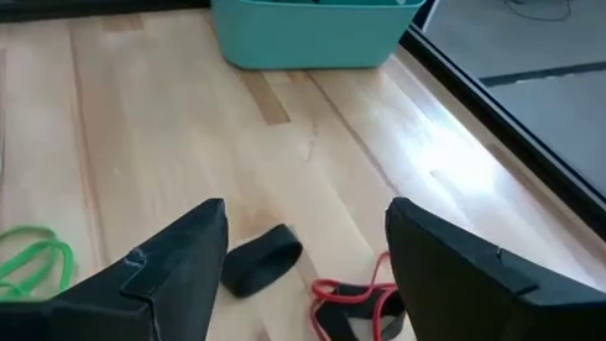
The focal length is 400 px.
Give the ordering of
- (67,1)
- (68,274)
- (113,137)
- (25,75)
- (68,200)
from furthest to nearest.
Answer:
(67,1)
(25,75)
(113,137)
(68,200)
(68,274)

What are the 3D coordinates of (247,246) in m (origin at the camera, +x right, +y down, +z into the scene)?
(-0.034, 0.046, 0.245)

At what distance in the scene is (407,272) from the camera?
0.095 m

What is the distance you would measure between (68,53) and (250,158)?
0.676ft

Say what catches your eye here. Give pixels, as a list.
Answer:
- black band (259, 263)

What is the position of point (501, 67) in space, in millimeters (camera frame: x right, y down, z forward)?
(1030, -541, 2135)

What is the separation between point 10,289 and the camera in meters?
0.211

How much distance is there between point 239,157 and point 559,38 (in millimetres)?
2837

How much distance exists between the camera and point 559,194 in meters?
0.349

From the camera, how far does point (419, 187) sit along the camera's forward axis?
0.327 m

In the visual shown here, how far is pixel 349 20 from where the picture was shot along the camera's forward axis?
354 mm

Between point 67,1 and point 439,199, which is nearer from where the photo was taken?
point 439,199

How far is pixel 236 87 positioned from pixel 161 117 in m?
0.078

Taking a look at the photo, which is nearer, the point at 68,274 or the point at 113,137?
the point at 68,274

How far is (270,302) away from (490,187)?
21.1 cm

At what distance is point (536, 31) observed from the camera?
251.5 centimetres

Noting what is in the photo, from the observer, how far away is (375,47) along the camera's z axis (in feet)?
1.295

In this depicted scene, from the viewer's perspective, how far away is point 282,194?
11.62 inches
